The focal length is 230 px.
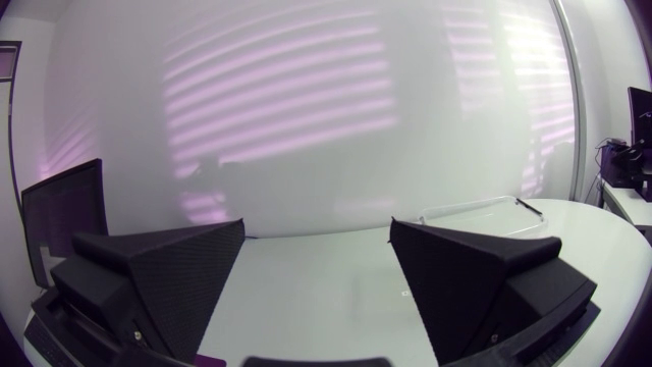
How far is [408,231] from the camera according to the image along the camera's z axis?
88 mm

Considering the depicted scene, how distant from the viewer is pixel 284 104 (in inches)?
30.91

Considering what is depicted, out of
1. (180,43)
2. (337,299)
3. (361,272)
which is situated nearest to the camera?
(337,299)

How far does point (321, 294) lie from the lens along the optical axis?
1.680 ft

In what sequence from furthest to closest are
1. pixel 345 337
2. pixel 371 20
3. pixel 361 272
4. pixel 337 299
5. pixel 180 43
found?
pixel 180 43 → pixel 371 20 → pixel 361 272 → pixel 337 299 → pixel 345 337

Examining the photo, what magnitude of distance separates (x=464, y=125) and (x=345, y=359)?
84.8 cm

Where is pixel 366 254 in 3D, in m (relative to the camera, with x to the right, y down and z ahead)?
(0.154, 0.271, 0.665)

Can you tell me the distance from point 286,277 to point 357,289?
20.3cm

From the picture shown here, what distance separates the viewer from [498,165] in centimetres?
76.6

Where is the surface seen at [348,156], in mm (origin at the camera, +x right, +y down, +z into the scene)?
(114, -34, 803)

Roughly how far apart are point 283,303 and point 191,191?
631 mm

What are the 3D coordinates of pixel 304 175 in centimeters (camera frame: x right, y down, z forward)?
(-4.4, 3.4, 82.5)

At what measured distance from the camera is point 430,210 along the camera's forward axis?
0.82 m

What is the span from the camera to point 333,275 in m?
0.58

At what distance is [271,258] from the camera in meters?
0.71

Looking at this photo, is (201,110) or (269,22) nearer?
(269,22)

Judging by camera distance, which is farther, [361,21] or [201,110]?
[201,110]

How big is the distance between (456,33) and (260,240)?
1144 mm

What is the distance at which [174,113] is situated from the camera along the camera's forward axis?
0.81 metres

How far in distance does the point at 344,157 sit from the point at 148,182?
904mm

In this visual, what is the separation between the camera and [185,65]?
77.6 centimetres

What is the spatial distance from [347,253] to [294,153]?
1.264 feet

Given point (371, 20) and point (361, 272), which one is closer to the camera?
point (361, 272)
